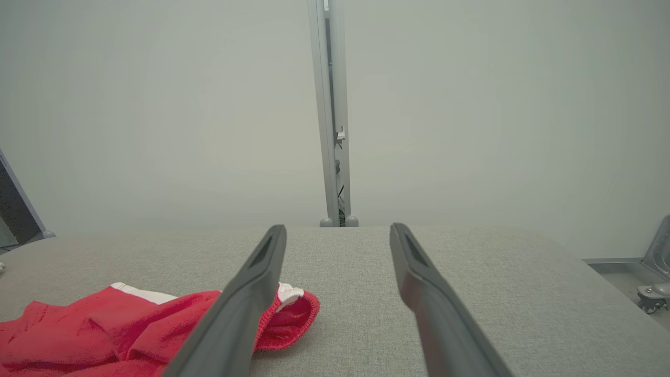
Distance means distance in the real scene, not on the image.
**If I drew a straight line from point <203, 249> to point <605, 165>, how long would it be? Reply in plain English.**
Roughly 97.5 cm in a straight line.

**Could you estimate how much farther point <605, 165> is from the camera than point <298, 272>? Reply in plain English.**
Roughly 30.1 cm.

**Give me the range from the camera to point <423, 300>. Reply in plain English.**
That's 7.3 cm.

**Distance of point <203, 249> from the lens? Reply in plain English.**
Maybe 42.0 cm.

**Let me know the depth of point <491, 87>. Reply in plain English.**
Estimated at 59.8 cm.

